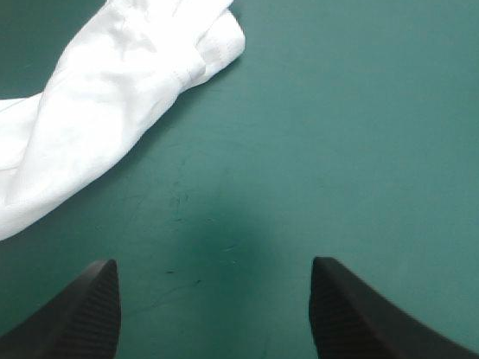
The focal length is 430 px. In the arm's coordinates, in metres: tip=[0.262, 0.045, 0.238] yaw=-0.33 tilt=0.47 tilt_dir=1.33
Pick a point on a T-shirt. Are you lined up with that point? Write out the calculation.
T-shirt: at (86, 111)
Spot straight below the gripper: (215, 251)
Gap right in the image ≈ -0.089 m
Gap up in the image ≈ 0.092 m
Image right, in the arm's axes = (cos(yaw), sin(yaw)) = (cos(-0.33), sin(-0.33)) = (0.946, -0.324)
Image up, in the arm's axes = (-sin(yaw), cos(yaw)) = (0.324, 0.946)
Move = gap right × image right + gap up × image up = -0.089 × (0.946, -0.324) + 0.092 × (0.324, 0.946) = (-0.054, 0.116) m
New position = tip + move = (0.262, 0.045) + (-0.054, 0.116) = (0.208, 0.161) m
Distance to move = √((-0.054)² + 0.116²) = 0.128 m
Lined up (within 0.02 m)? 0.128 ≥ 0.02, so no
